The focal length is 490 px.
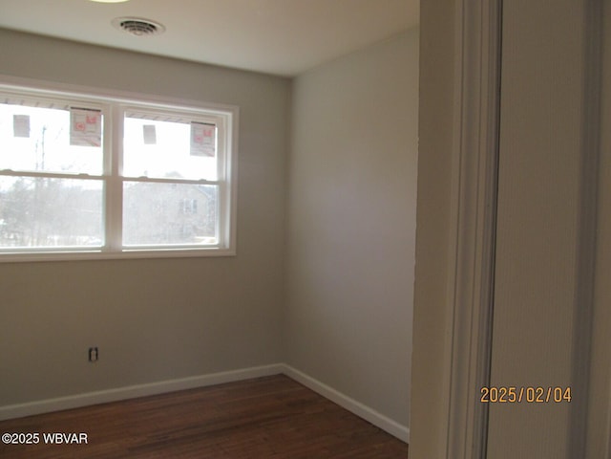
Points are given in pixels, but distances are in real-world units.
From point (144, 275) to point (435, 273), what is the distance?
3.38 m

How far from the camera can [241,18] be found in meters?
2.94

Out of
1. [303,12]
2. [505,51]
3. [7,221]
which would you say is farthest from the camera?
[7,221]

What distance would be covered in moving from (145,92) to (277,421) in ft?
8.49

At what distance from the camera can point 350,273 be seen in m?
3.63

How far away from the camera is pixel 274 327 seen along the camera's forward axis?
14.4ft

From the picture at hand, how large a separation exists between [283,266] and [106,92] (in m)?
1.99

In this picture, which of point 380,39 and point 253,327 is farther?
point 253,327

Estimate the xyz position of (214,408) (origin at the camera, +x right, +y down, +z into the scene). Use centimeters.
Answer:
(-67, 131, 361)

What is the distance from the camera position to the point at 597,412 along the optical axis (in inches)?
20.1

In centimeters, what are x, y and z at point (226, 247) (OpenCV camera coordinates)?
(-66, 15, 413)

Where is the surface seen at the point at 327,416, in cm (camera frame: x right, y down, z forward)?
(16, 133, 352)

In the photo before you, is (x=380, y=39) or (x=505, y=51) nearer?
(x=505, y=51)

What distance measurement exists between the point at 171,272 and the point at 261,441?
149 cm

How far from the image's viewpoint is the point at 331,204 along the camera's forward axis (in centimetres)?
383

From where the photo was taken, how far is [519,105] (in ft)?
1.93

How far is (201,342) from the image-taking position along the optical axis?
405 cm

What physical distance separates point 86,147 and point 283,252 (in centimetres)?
180

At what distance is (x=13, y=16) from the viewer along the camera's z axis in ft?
9.85

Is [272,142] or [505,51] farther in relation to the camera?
[272,142]

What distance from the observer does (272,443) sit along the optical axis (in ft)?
10.2

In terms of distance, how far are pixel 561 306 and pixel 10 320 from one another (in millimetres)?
3645

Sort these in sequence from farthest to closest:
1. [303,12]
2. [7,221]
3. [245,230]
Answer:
[245,230]
[7,221]
[303,12]
